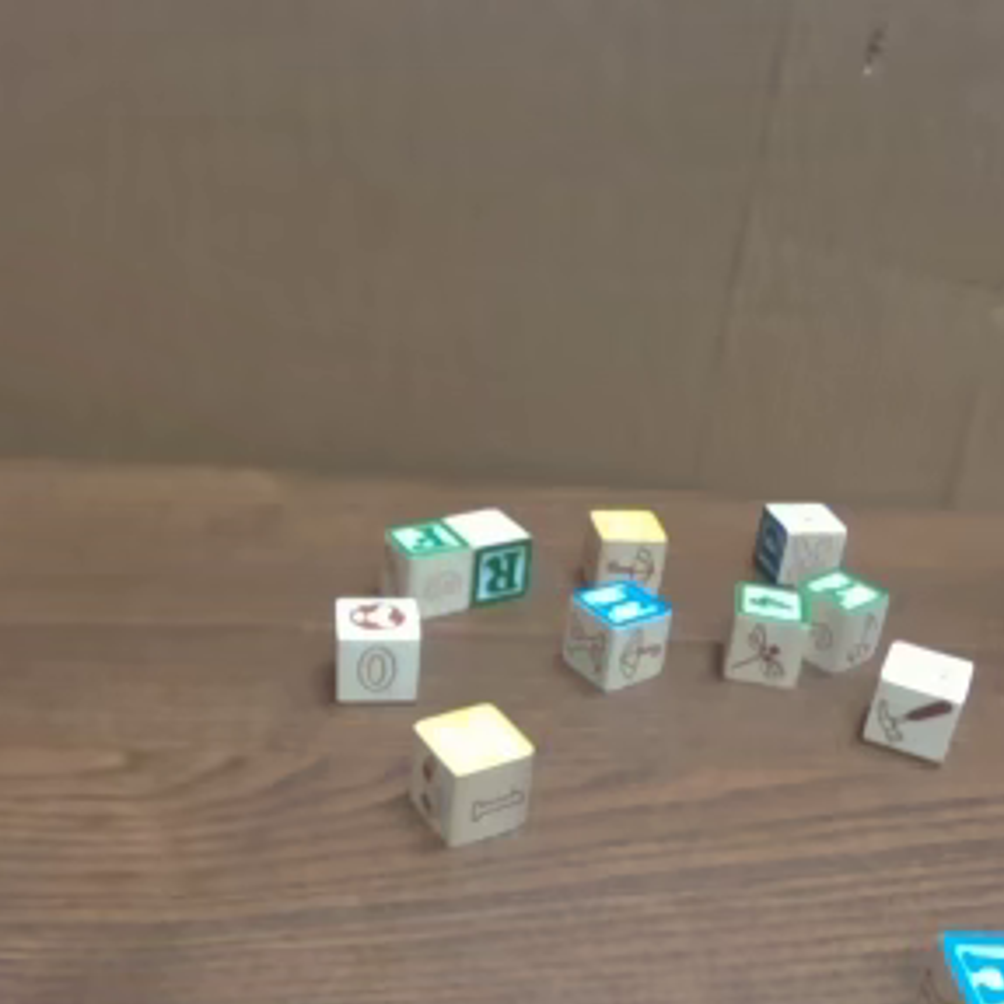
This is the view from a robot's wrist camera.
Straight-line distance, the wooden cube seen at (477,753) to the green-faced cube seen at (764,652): 15 cm.
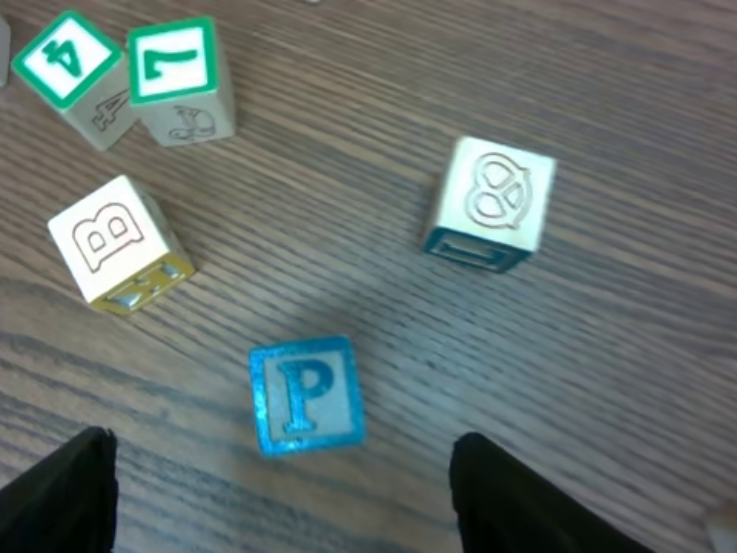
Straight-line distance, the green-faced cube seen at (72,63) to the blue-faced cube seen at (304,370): 13 cm.
